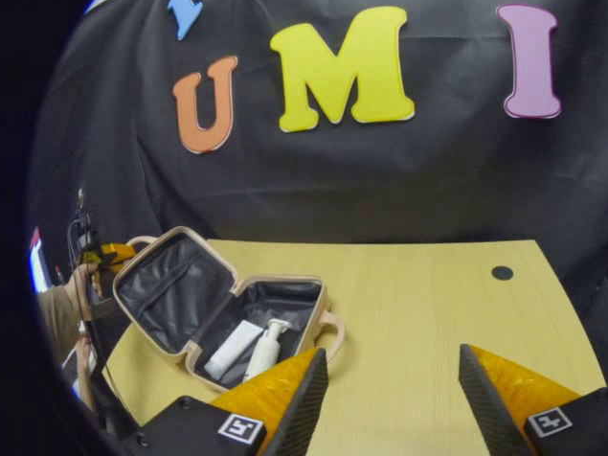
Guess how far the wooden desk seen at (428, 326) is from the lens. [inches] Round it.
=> 21
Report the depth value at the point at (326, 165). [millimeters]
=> 799
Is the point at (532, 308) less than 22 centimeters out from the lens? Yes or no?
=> No
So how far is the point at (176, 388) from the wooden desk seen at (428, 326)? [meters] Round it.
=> 0.53
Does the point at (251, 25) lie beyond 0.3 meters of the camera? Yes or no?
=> Yes
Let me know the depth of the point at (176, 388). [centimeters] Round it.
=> 51
